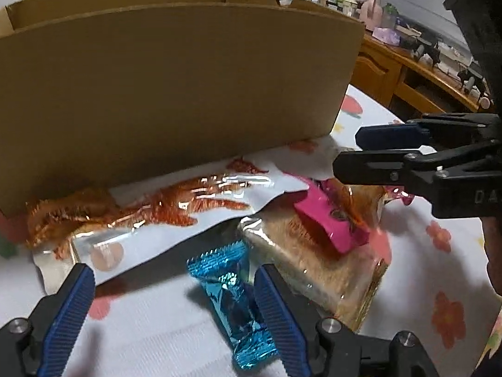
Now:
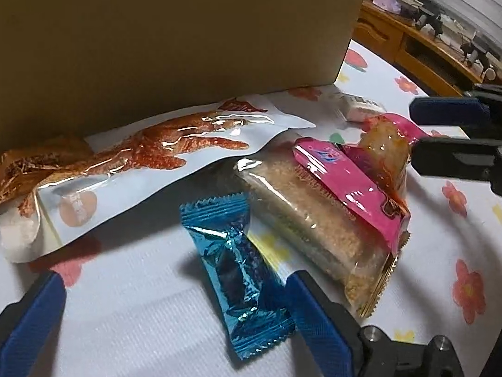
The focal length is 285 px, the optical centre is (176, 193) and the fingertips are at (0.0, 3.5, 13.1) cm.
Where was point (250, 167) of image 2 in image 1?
[251, 226]
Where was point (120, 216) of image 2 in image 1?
[143, 264]
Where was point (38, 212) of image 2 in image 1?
[73, 258]
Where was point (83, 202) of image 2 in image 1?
[111, 251]
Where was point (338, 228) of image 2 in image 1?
[326, 269]
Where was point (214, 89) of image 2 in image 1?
[223, 146]
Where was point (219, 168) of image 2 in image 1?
[225, 227]
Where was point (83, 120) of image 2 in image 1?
[108, 174]
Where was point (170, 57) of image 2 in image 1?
[185, 124]
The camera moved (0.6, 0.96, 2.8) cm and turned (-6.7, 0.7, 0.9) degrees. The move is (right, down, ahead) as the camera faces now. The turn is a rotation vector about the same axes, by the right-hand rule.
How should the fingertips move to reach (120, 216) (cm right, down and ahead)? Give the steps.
In image 1: (143, 264)
Lens distortion: small
With the camera's turn undone = (143, 264) rotated by (6.7, -0.7, -0.9) degrees = (141, 230)
Parallax in x = 141 - 120 = 21 px
Pixels from centre = 141 - 176 = -35 px
Depth = (focal length · move right - pixels from centre · move ahead) / parallax = (285 · 0.6 - (-35) · 2.8) / 21 = (171 - (-98)) / 21 = 269 / 21 = 12.8 cm
Right of the camera = (x - centre x) · depth / focal length = (120 - 176) · 12.8 / 285 = -2.5 cm
Down from the camera = (y - centre y) · depth / focal length = (216 - 193) · 12.8 / 285 = 1.0 cm
From the fingertips = (right, down, depth) - fingertips = (-2.5, 1.0, 12.8) - (0.0, 3.5, 13.1) = (-2.5, -2.5, -0.3) cm
Would closing now pinch that exact spot? no
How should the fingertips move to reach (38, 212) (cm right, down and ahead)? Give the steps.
In image 1: (73, 258)
Lens distortion: too large to triangulate
Depth ≈ 11.5 cm
Right of the camera ≈ -6.1 cm
Down from the camera ≈ 0.8 cm
From the fingertips = (right, down, depth) - fingertips = (-6.1, 0.8, 11.5) - (0.0, 3.5, 13.1) = (-6.1, -2.7, -1.6) cm
Would closing now pinch that exact spot? no
